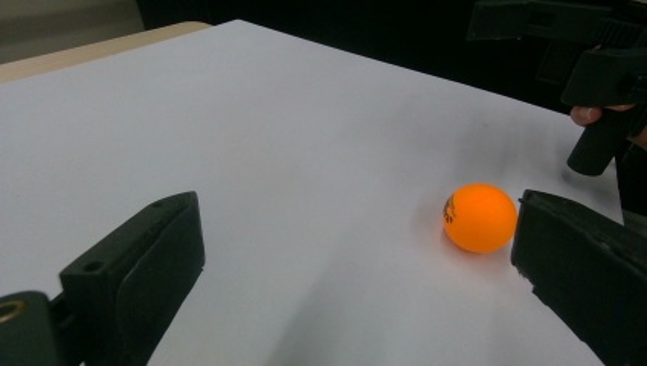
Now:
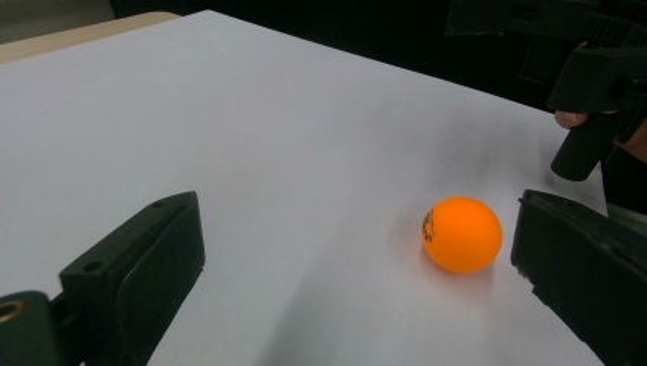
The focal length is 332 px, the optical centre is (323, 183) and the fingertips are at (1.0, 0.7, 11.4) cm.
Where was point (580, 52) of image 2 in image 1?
[589, 53]
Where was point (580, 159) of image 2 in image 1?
[595, 154]
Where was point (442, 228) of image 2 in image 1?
[462, 211]
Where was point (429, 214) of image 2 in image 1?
[450, 199]
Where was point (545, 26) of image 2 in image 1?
[559, 30]
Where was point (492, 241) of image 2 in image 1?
[507, 224]
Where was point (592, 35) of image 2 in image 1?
[605, 39]
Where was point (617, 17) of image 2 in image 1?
[628, 22]
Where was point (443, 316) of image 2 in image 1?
[462, 290]
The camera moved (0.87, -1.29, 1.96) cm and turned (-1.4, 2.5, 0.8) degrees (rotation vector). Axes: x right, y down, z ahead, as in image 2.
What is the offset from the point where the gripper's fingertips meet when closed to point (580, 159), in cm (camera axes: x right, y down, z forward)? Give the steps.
Match in image 1: (595, 154)
Lens distortion: small
With the camera's turn undone = (595, 154) rotated by (1.4, -2.5, -0.8) degrees = (572, 143)
Disparity in y = 143 - 159 = -16 px
Pixels from centre = 143 - 183 = -40 px
Depth = (focal length * move down - pixels from centre * move ahead) / disparity = (332 * (-1.29) - (-40) * 1.96) / (-16) = (-428.28 - (-78.4)) / (-16) = -349.88 / (-16) = 21.9 cm
Right of the camera = (x - centre x) * depth / focal length = (580 - 323) * 21.9 / 332 = 17.0 cm
Down from the camera = (y - centre y) * depth / focal length = (159 - 183) * 21.9 / 332 = -1.6 cm
Offset = (right, down, depth) - fingertips = (17.0, -1.6, 21.9) - (1.0, 0.7, 11.4) = (16.0, -2.3, 10.5) cm
Between the fingers? no
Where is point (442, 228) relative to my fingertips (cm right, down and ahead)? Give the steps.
Match in image 1: (462, 211)
Lens distortion: small
With the camera's turn undone = (462, 211) rotated by (1.4, -2.5, -0.8) degrees = (445, 201)
Disparity in y = 201 - 228 = -27 px
Pixels from centre = 201 - 183 = 18 px
Depth = (focal length * move down - pixels from centre * move ahead) / disparity = (332 * (-1.29) - 18 * 1.96) / (-27) = (-428.28 - 35.28) / (-27) = -463.56 / (-27) = 17.2 cm
Right of the camera = (x - centre x) * depth / focal length = (442 - 323) * 17.2 / 332 = 6.2 cm
Down from the camera = (y - centre y) * depth / focal length = (228 - 183) * 17.2 / 332 = 2.3 cm
Offset = (right, down, depth) - fingertips = (6.2, 2.3, 17.2) - (1.0, 0.7, 11.4) = (5.2, 1.6, 5.8) cm
Between the fingers? no
